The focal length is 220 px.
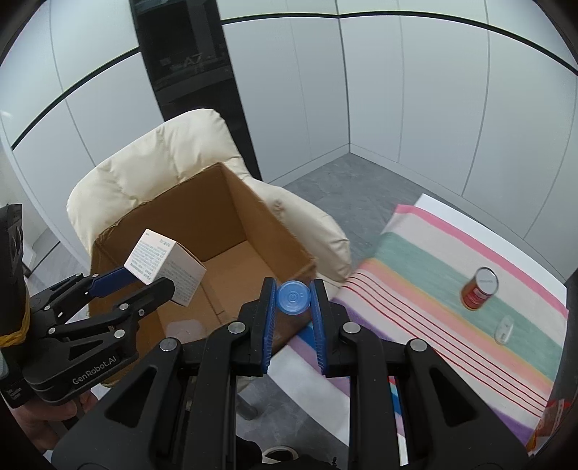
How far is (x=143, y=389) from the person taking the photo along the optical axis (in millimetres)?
43

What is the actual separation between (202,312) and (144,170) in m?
0.389

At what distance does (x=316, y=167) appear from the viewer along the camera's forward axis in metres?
1.493

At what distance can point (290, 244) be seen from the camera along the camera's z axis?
0.275 metres

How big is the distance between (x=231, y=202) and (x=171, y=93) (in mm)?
710

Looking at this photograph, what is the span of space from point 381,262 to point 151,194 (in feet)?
1.906

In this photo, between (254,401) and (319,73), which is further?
(319,73)

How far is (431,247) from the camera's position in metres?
0.394

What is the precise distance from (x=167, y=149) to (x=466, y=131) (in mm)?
1257

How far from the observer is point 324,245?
401 millimetres

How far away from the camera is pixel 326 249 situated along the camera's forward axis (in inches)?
15.86

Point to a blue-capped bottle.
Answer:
(293, 297)

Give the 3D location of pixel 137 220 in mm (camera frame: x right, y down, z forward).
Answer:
(-279, -13, 337)

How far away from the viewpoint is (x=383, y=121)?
118.9cm

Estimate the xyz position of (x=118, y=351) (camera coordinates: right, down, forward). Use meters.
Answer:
(-0.094, 0.068, 0.080)

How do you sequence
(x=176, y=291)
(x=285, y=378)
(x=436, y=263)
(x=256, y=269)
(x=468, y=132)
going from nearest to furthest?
(x=176, y=291), (x=285, y=378), (x=436, y=263), (x=256, y=269), (x=468, y=132)

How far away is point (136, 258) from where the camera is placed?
15.8cm

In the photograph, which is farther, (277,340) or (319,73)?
(319,73)
